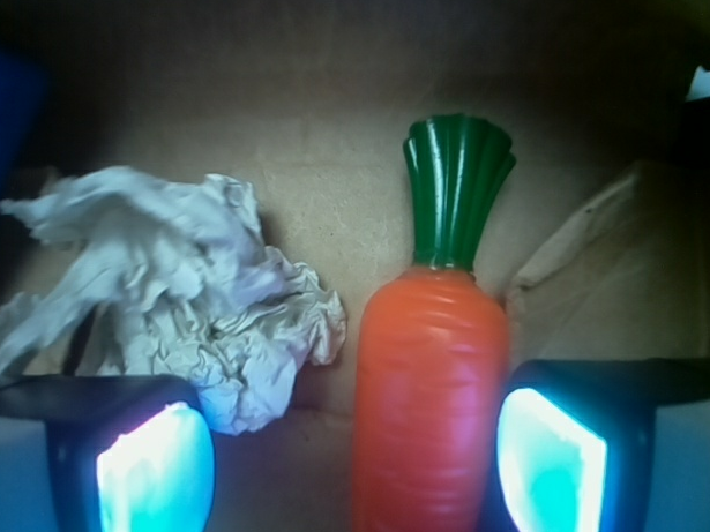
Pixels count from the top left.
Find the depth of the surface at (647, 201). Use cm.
Approx. 8.4 cm
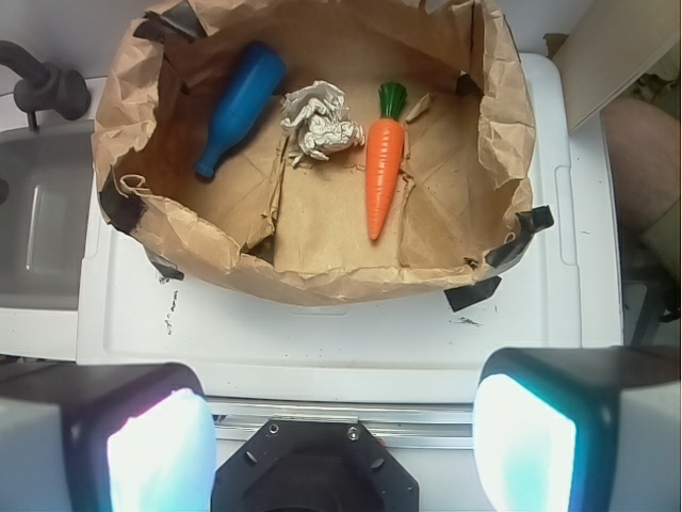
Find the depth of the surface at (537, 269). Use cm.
Approx. 27.3 cm
